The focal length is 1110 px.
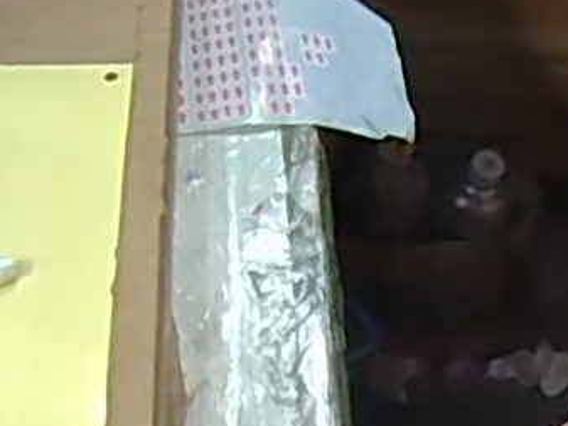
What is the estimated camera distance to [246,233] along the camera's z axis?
363 mm

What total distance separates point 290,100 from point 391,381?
31.47 inches

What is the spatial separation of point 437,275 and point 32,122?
28.21 inches

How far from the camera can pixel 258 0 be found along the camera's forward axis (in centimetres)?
45.0

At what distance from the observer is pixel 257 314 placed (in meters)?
0.341

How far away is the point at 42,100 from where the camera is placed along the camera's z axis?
0.400m

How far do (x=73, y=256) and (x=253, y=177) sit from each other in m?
0.073

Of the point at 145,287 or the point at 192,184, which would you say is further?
the point at 192,184

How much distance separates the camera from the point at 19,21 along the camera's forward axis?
1.418 feet

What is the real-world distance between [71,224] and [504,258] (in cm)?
77.5

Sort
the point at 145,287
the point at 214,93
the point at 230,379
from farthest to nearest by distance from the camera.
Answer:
1. the point at 214,93
2. the point at 230,379
3. the point at 145,287

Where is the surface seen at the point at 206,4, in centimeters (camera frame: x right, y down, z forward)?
(-3.2, -8.5, 45.0)

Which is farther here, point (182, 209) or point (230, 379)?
point (182, 209)

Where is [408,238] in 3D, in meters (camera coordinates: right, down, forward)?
(0.114, 0.023, 1.031)

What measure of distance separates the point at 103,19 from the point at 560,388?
0.869m

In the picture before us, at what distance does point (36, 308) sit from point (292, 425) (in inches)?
3.33

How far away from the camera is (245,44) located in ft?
1.416

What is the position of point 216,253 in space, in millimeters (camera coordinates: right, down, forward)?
(-22, 13, 358)

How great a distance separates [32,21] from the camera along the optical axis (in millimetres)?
433

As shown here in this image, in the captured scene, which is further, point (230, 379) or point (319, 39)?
point (319, 39)

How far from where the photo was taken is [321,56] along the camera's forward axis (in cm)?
43.5

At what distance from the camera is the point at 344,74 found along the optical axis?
1.418 feet

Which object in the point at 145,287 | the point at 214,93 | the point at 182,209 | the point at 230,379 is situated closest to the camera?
the point at 145,287
